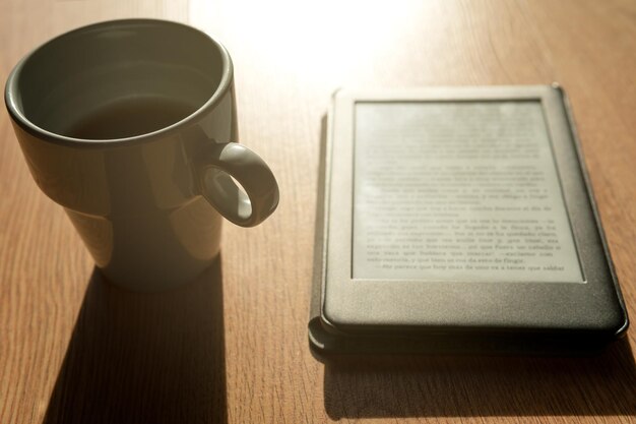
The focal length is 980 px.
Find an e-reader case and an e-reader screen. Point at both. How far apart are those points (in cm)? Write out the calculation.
E-reader case: at (458, 298), depth ≈ 38.4 cm
E-reader screen: at (457, 193), depth ≈ 42.7 cm
Offset across the image ≈ 4.2 cm
Depth offset = 42.7 - 38.4 = 4.3 cm
Straight-line distance = sqrt(offset across the image^2 + depth offset^2) = sqrt(4.2^2 + 4.3^2) = 6.0 cm
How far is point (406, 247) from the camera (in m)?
0.405
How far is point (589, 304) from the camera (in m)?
0.380
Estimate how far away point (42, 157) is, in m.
0.349
